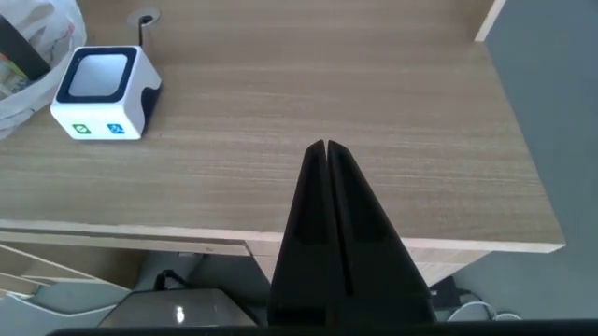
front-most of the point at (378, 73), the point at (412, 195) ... the point at (412, 195)
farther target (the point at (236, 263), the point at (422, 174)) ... the point at (236, 263)
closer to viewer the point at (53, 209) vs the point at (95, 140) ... the point at (53, 209)
